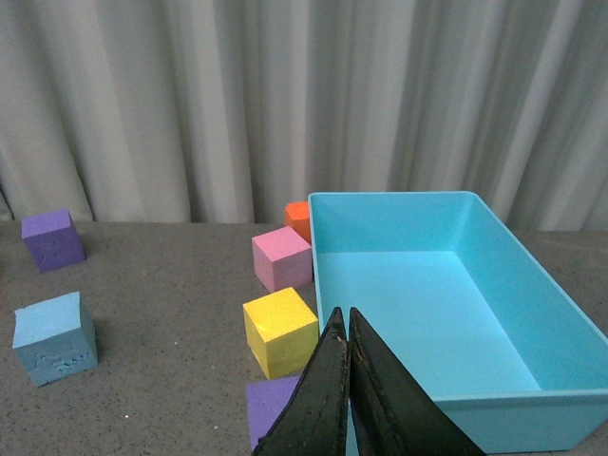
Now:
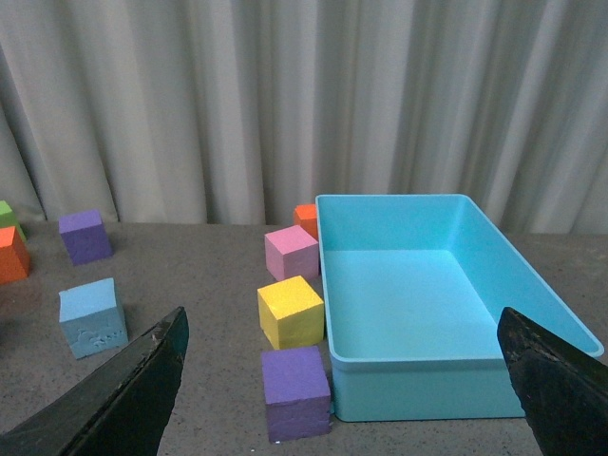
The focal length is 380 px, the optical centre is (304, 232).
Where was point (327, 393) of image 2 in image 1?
hidden
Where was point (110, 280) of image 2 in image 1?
[76, 295]
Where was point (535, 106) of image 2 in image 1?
[548, 94]
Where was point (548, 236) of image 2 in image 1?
[558, 234]
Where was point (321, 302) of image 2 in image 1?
[315, 318]
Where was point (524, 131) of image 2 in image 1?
[536, 121]
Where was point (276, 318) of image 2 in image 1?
[264, 340]
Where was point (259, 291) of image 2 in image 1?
[245, 306]
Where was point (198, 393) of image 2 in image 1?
[175, 427]
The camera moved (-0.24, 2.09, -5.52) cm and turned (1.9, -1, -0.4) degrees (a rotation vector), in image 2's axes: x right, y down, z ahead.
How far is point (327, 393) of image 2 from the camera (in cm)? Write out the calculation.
Match in image 1: hidden, so can't triangulate
Depth ≈ 33.6 cm
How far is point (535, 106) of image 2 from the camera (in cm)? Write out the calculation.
Match in image 1: (548, 94)
Lens distortion: small
Corrected for the turn = (548, 94) rotated by (-1.9, 1, 0.4) degrees = (556, 108)
Disparity in x = 556 − 535 = 21 px
Pixels from centre = 556 − 304 = 252 px
Depth = (focal length × move right − pixels from centre × move ahead) / disparity = (380 × (-0.24) − 252 × (-5.52)) / 21 = (-91.2 − (-1391.04)) / 21 = 1299.84 / 21 = 61.9 cm
